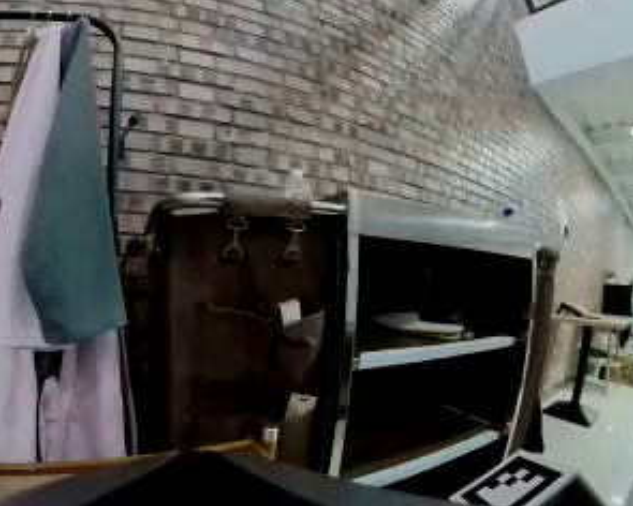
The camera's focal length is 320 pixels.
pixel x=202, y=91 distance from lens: 36 inches
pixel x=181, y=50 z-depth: 35 inches
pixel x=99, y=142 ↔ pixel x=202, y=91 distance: 25 inches
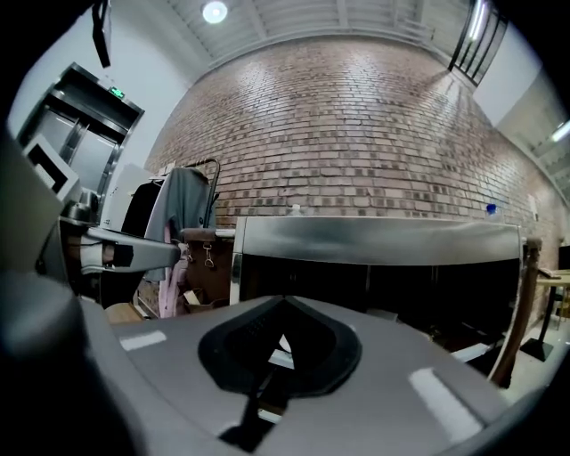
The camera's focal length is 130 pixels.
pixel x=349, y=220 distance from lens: 8 inches
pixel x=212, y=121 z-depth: 47 inches
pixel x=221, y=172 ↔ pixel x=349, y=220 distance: 42 inches
